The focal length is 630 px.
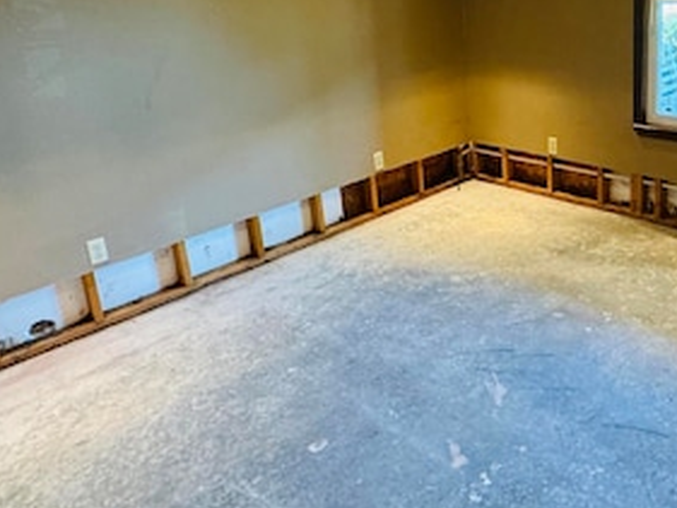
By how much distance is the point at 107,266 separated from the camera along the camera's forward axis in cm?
359

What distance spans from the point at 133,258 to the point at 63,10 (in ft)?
4.18

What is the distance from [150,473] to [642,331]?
1.99 meters

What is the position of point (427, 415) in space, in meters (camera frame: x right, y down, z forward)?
(0.37, 0.59, 2.53)

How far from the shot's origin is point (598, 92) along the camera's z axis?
3732mm

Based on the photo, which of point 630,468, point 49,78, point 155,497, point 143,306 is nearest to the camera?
point 630,468

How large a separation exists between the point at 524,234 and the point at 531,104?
3.29ft

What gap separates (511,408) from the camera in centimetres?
246

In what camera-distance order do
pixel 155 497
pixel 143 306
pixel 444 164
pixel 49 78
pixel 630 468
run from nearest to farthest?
pixel 630 468, pixel 155 497, pixel 49 78, pixel 143 306, pixel 444 164

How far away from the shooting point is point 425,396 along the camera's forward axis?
8.64ft

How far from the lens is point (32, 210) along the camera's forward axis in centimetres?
329

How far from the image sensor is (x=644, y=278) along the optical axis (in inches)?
124

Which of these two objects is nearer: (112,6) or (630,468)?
(630,468)

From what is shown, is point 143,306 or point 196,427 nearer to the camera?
point 196,427

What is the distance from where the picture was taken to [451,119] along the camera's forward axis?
4662mm

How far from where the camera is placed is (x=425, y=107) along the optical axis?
449 cm

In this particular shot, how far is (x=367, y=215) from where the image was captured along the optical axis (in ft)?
14.8

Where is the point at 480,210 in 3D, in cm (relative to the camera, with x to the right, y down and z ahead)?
(101, -30, 435)

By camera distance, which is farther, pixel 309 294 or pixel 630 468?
pixel 309 294

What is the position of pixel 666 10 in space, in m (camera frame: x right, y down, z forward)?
(1.91, -1.41, 3.22)

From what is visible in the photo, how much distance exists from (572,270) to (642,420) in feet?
3.99

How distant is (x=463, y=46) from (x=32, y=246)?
294cm

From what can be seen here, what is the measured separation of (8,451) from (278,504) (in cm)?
113
